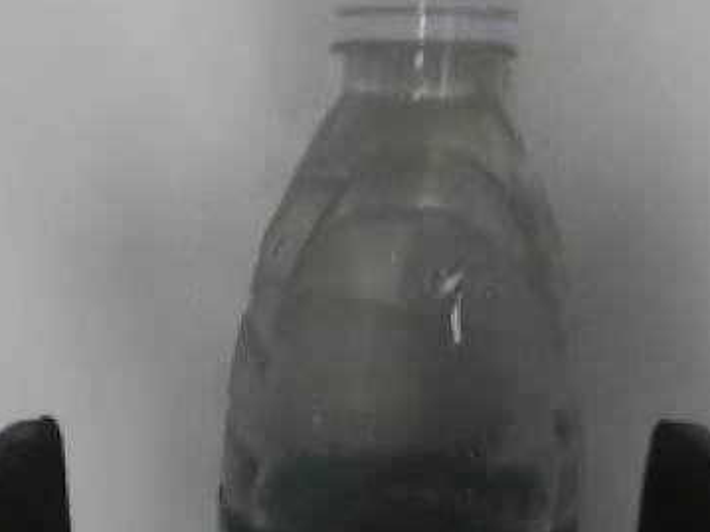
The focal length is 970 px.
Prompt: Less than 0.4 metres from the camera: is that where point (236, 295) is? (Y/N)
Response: Y

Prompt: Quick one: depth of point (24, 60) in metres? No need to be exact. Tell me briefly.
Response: Estimated at 0.19 metres.

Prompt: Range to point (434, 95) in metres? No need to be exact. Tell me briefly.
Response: I'd say 0.16 metres.

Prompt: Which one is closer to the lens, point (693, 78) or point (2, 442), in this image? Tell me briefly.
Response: It looks like point (2, 442) is nearer.

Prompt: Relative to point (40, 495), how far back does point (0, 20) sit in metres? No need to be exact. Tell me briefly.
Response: 0.08 metres farther.

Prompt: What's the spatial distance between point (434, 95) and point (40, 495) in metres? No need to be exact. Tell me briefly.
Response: Approximately 0.09 metres.

